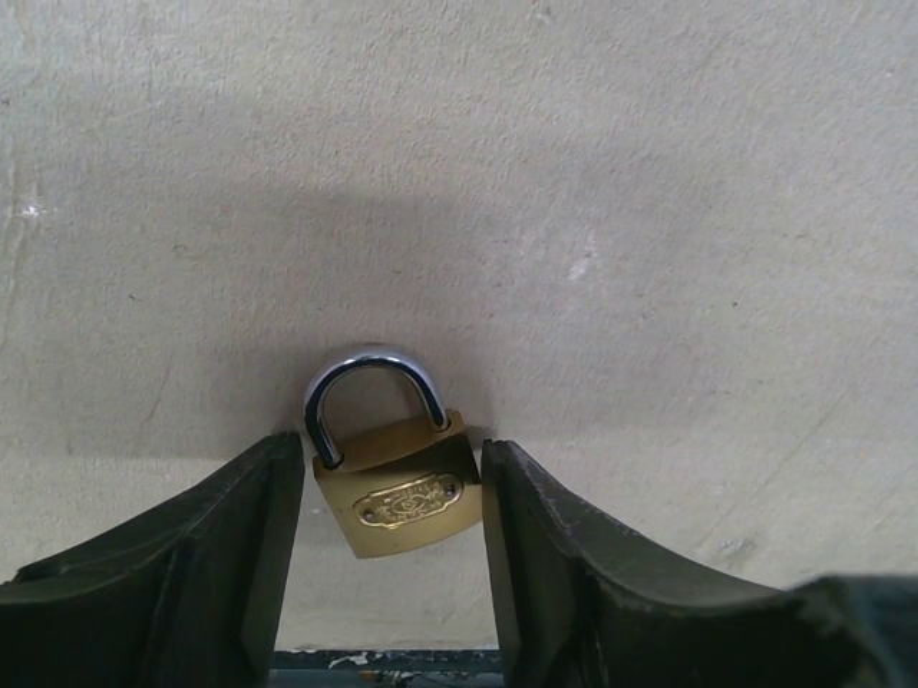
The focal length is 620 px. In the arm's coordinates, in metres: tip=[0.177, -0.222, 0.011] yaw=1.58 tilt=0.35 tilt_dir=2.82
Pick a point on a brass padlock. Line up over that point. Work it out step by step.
Brass padlock: at (398, 479)
Where the gripper would land: (389, 450)
Error right in the image ≈ 0.002 m
Error up in the image ≈ -0.004 m
Image right, in the arm's axes = (cos(yaw), sin(yaw)) = (cos(1.58), sin(1.58)) = (-0.009, 1.000)
Image up, in the arm's axes = (-sin(yaw), cos(yaw)) = (-1.000, -0.009)
Move = error right * image right + error up * image up = 0.002 * (-0.009, 1.000) + (-0.004) * (-1.000, -0.009) = (0.004, 0.002) m
Goal = tip + move = (0.177, -0.222) + (0.004, 0.002) = (0.181, -0.220) m
Distance to move = sqrt(0.004^2 + 0.002^2) = 0.004 m
Lined up before the move (within 0.02 m)? 0.004 < 0.02, so yes
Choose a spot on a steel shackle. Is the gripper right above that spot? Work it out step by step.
Steel shackle: at (376, 357)
Where the gripper would land: (389, 450)
Error right in the image ≈ -0.003 m
Error up in the image ≈ 0.025 m
Image right, in the arm's axes = (cos(yaw), sin(yaw)) = (cos(1.58), sin(1.58)) = (-0.009, 1.000)
Image up, in the arm's axes = (-sin(yaw), cos(yaw)) = (-1.000, -0.009)
Move = error right * image right + error up * image up = -0.003 * (-0.009, 1.000) + 0.025 * (-1.000, -0.009) = (-0.025, -0.003) m
Goal = tip + move = (0.177, -0.222) + (-0.025, -0.003) = (0.152, -0.225) m
Distance to move = sqrt((-0.025)^2 + (-0.003)^2) = 0.025 m
Lined up (within 0.02 m)? 0.025 >= 0.02, so no
